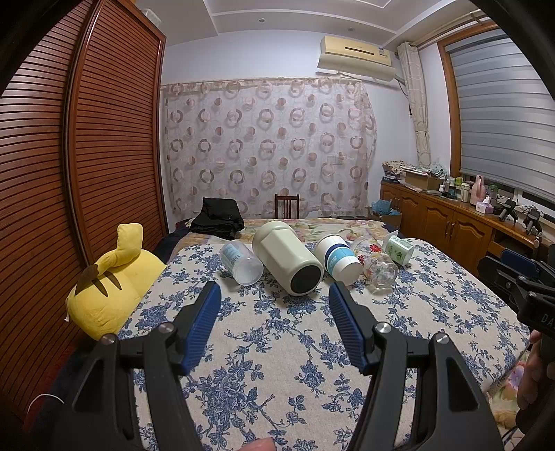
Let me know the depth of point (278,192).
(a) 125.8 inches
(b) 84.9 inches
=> (b)
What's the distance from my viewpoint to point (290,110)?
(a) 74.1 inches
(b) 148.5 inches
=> (a)
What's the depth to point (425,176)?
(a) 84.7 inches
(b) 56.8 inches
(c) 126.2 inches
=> (b)
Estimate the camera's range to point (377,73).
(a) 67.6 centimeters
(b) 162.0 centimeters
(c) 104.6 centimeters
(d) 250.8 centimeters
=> (b)
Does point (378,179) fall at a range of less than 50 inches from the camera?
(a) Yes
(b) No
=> (b)
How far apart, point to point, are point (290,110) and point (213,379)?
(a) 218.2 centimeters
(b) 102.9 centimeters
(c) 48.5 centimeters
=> (a)
